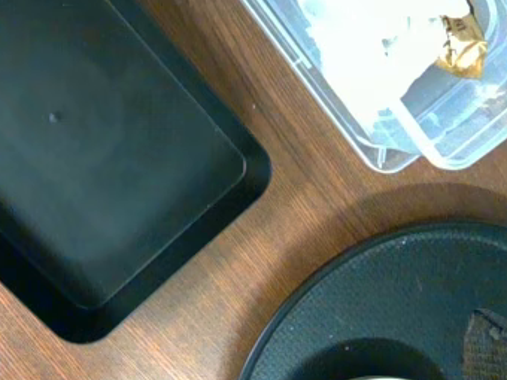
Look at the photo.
Where would you grab the round black tray at pixel (372,321), its left or right side, to pull it in toward the middle of the image? Answer in JSON.
Answer: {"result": "left"}
Assuming x increases rightward, does the round black tray at pixel (372,321) have a larger x-coordinate than the image's centre pixel? Answer in JSON.
Answer: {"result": "yes"}
Which vertical rule-of-thirds line is the foil wrapper at pixel (461,60) farther from: left or right? Answer in JSON.
Answer: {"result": "left"}
Is the claim 'the foil wrapper at pixel (461,60) is not on the right side of the photo' correct? Answer in JSON.
Answer: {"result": "no"}
